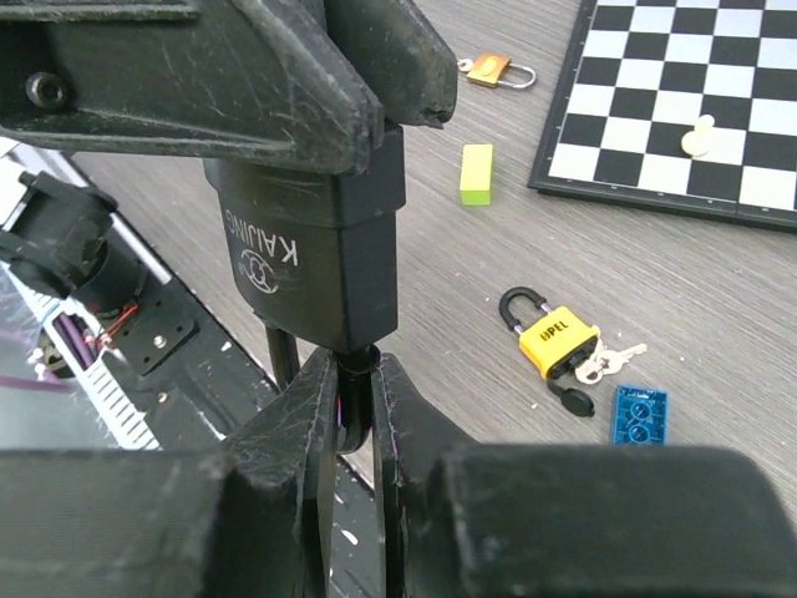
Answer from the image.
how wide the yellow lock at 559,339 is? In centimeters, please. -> Around 4.6 centimeters.
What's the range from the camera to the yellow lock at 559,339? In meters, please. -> Around 0.388 meters.
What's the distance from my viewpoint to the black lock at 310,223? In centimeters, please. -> Around 10.8 centimeters.
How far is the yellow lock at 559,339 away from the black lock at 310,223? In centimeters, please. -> Around 32.2 centimeters.
